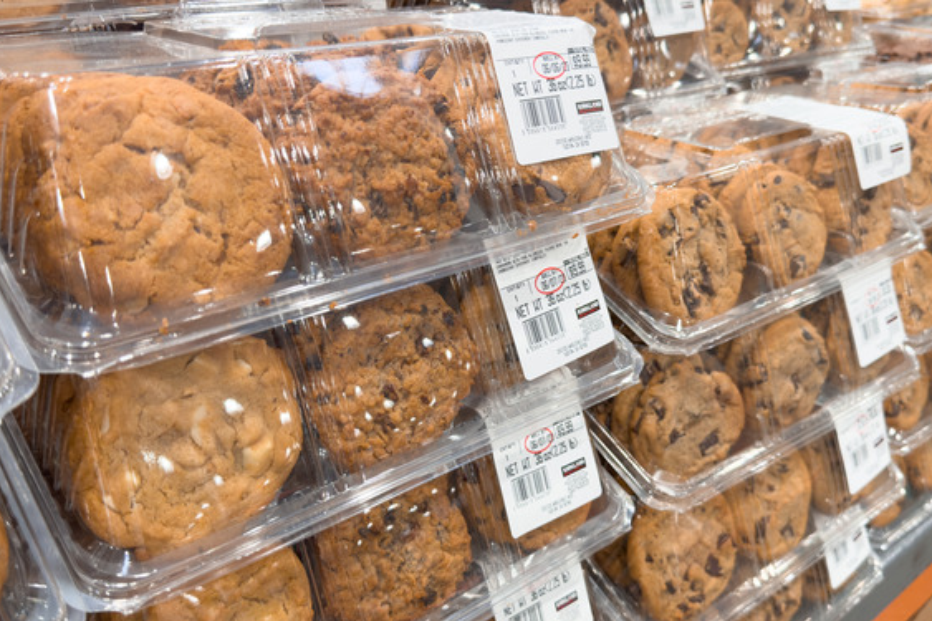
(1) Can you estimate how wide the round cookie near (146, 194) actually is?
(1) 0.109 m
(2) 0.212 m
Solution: (1)
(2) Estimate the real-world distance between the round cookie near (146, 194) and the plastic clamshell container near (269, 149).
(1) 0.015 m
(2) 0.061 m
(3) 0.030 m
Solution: (2)
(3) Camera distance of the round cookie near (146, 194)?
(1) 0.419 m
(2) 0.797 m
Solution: (1)
